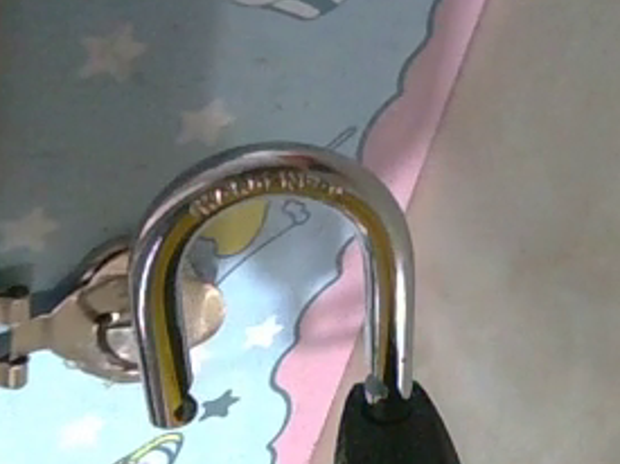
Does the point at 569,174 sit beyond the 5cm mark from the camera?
Yes
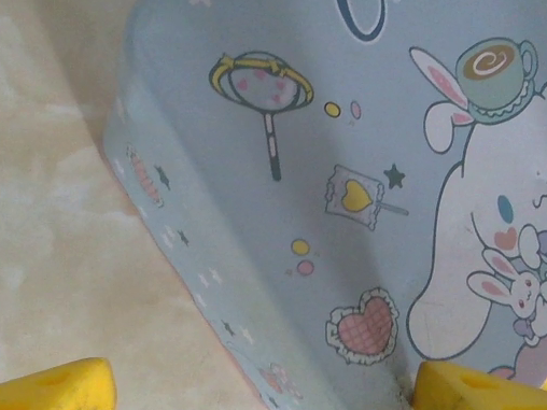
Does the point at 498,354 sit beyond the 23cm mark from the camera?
No
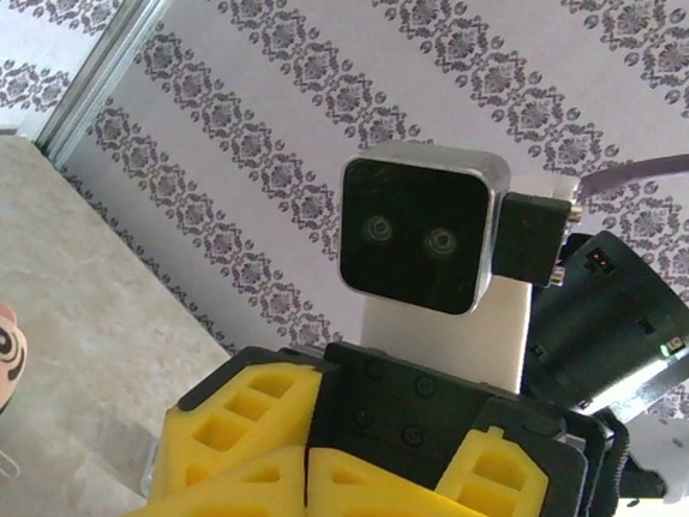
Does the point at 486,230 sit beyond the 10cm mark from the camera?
Yes
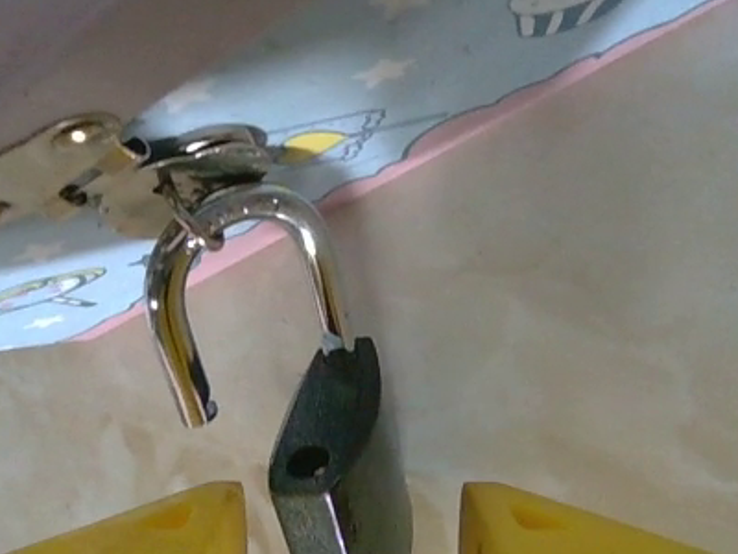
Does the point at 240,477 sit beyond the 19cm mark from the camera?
No
